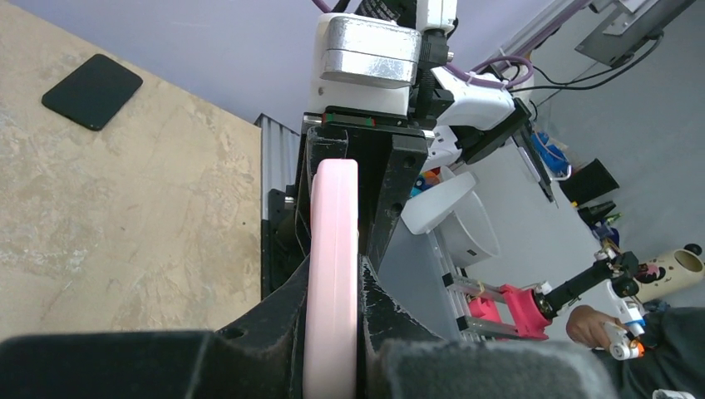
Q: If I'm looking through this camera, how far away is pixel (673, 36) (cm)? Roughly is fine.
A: About 253 cm.
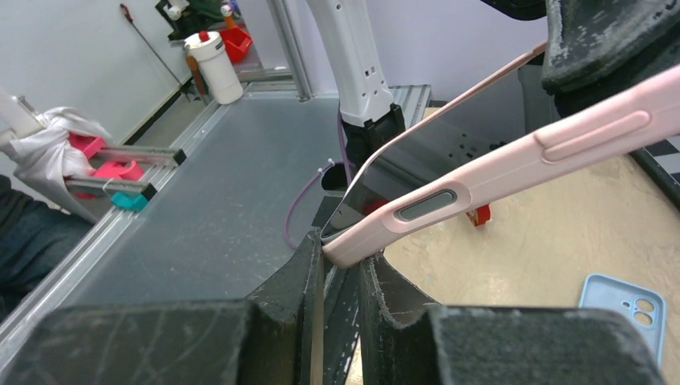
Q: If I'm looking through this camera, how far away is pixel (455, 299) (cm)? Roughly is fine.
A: About 44 cm.
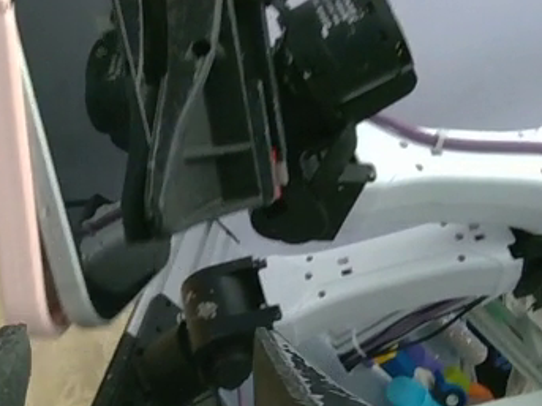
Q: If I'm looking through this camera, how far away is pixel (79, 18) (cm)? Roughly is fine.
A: About 19 cm.
